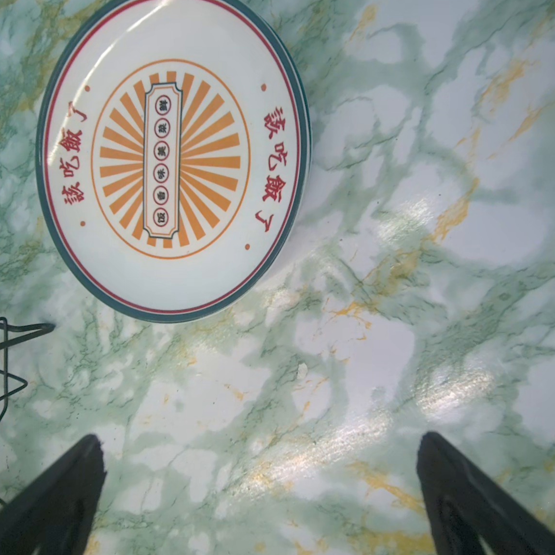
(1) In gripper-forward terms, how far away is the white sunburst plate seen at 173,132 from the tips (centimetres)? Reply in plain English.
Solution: In the gripper's forward direction, the gap from the tips to the white sunburst plate seen at 173,132 measures 14.9 centimetres.
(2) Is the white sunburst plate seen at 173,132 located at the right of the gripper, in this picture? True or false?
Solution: false
